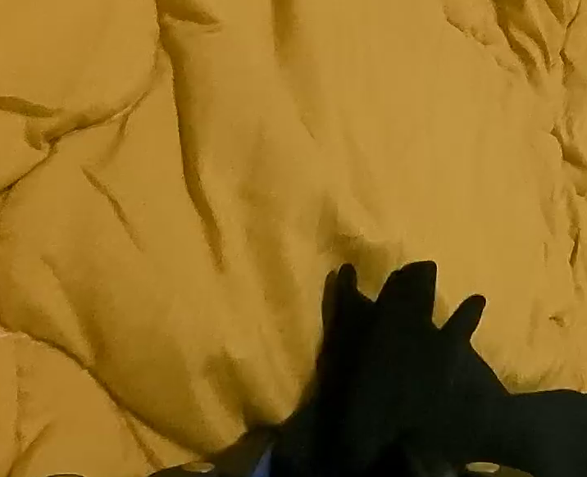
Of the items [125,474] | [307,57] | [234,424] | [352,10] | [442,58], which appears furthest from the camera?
[442,58]

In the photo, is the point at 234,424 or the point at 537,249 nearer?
the point at 234,424

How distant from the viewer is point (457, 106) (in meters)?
0.343

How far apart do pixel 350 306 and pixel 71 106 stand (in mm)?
102

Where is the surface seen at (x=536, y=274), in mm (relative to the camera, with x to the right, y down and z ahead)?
(152, 21, 362)

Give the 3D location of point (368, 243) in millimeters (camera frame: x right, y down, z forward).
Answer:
(26, 1, 214)

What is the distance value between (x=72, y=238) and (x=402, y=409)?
0.103 meters

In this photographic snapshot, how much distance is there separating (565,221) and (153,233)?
36.8cm

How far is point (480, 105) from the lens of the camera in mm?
370

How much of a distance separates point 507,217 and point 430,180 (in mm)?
90

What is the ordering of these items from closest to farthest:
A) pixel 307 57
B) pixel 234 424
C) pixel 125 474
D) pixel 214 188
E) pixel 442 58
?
1. pixel 125 474
2. pixel 234 424
3. pixel 214 188
4. pixel 307 57
5. pixel 442 58

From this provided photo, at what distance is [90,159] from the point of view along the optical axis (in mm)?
156

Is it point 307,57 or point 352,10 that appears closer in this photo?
point 307,57

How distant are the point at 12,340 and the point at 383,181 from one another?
168 millimetres

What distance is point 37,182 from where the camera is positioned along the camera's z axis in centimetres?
14.2

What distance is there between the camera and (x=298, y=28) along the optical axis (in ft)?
0.781

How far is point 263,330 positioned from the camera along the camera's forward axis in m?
0.174

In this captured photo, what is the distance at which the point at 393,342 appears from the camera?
0.179 m

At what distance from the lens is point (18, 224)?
13.6cm

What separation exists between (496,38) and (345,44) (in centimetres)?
23.0

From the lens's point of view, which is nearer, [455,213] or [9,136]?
[9,136]

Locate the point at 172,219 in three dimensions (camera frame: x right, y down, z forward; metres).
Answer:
(-0.034, -0.006, 0.170)

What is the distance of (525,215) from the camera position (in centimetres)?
37.4
